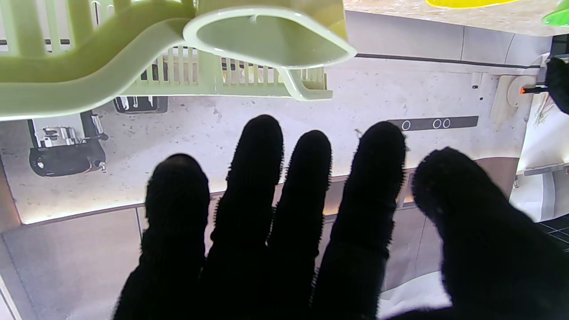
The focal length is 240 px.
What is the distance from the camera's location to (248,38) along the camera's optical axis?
0.182 meters

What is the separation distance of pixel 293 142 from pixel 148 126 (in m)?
0.327

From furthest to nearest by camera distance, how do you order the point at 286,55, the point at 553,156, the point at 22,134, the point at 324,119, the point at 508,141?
the point at 553,156
the point at 508,141
the point at 324,119
the point at 22,134
the point at 286,55

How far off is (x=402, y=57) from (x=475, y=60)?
0.312 m

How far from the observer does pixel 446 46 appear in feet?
2.337

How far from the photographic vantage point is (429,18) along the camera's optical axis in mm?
601

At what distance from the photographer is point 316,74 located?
0.321 meters

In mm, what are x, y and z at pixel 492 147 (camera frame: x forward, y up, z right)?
(904, 44, 820)

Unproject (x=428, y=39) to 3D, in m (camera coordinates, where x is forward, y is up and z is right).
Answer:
(0.681, 0.337, 0.435)

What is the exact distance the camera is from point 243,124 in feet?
1.831

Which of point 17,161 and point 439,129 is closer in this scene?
point 17,161

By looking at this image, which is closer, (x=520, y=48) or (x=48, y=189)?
(x=48, y=189)

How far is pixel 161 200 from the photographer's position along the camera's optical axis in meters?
0.065

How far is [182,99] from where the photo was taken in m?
0.498

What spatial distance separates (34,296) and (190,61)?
584mm

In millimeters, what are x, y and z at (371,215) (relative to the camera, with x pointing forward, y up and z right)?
(91, -21, 36)

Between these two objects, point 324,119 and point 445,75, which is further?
point 445,75

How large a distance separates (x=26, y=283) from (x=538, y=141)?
2.771m

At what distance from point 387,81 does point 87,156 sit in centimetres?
72.6

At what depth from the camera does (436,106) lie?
0.757 m

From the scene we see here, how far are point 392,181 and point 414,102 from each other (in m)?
0.753

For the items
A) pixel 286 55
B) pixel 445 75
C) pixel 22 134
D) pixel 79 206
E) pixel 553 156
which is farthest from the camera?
pixel 553 156

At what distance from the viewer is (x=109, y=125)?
457mm
